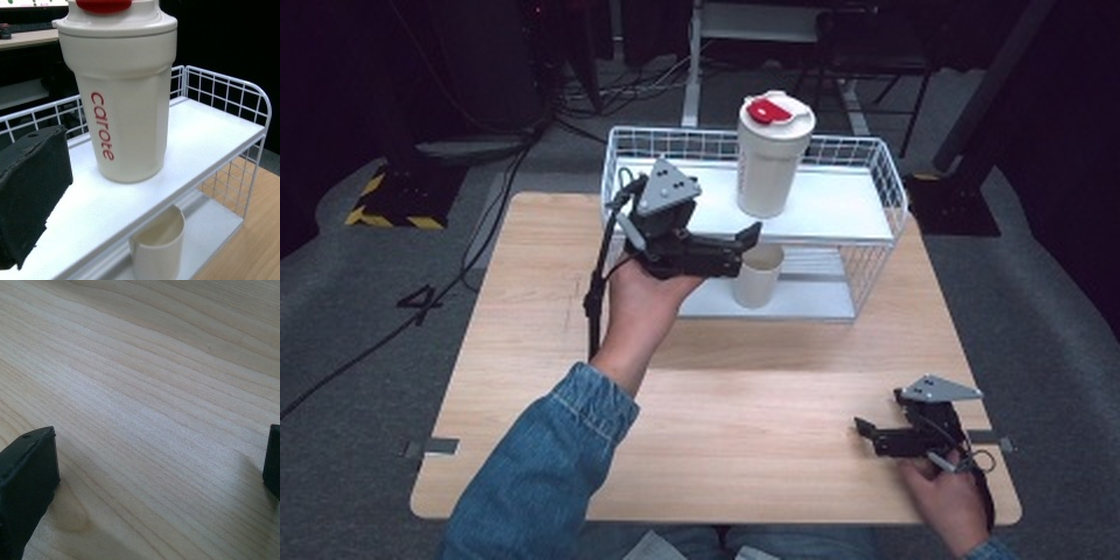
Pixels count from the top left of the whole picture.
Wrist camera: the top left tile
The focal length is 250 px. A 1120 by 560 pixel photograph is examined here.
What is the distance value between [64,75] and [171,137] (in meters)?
1.974

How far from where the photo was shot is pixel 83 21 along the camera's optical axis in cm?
17.2

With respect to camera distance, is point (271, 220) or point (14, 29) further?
point (14, 29)

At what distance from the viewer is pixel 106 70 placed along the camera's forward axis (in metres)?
0.177

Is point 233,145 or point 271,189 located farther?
point 271,189

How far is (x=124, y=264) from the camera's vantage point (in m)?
0.372

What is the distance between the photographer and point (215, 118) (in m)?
0.349

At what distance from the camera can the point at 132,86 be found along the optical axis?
0.613ft

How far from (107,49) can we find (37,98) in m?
1.952

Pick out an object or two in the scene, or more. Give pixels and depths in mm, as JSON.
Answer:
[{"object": "tumbler", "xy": [120, 99], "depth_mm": 193}]

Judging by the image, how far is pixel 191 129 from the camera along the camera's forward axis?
325 millimetres

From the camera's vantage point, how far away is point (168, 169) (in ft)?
0.853

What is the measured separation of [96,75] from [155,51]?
0.146 ft

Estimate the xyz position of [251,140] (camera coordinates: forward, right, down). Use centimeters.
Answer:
(30.8, 14.2, 0.1)

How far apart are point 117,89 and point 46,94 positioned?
1961mm

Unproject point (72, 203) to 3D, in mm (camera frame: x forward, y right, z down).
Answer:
(232, -58, 56)

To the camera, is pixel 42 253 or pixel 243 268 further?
pixel 243 268

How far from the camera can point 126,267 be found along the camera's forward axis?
367mm
